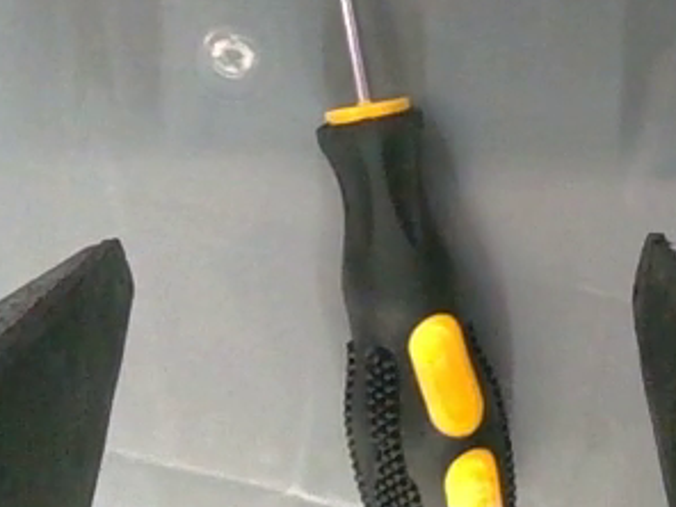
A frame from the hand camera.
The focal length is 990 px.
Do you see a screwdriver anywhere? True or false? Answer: True
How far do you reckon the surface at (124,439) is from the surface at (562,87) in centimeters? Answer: Estimated: 10.3 cm.
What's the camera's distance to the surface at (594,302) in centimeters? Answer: About 17.2 cm from the camera.
